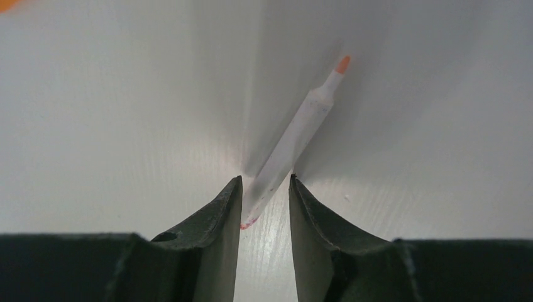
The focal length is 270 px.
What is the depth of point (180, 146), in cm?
15.9
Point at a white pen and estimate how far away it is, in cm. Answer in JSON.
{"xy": [294, 139], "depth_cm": 14.2}
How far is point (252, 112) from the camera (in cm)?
14.0
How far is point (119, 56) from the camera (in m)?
0.141
